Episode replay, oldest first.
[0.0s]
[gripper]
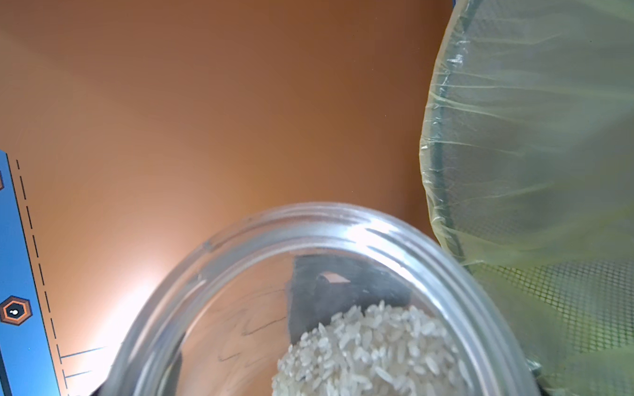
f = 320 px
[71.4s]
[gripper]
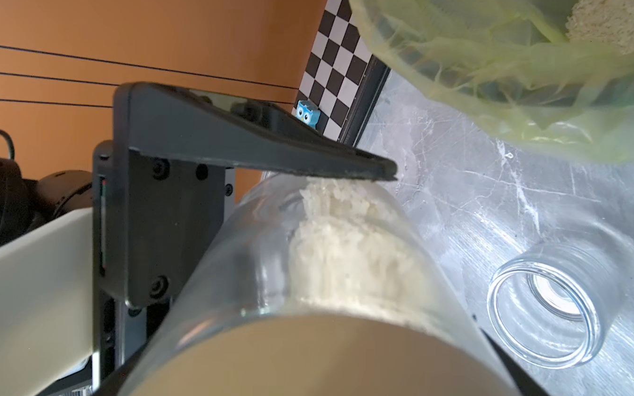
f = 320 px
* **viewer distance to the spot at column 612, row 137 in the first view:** 22.2 centimetres
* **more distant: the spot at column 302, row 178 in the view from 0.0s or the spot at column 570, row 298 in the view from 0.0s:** the spot at column 302, row 178 in the view from 0.0s
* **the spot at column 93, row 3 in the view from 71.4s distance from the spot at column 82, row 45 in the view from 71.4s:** 6.3 centimetres
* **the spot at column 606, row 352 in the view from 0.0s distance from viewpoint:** 17.9 centimetres
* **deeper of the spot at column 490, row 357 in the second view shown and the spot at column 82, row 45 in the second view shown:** the spot at column 82, row 45 in the second view shown
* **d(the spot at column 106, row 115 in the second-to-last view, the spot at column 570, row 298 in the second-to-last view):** 60.9 centimetres
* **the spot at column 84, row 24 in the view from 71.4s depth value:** 43.8 centimetres
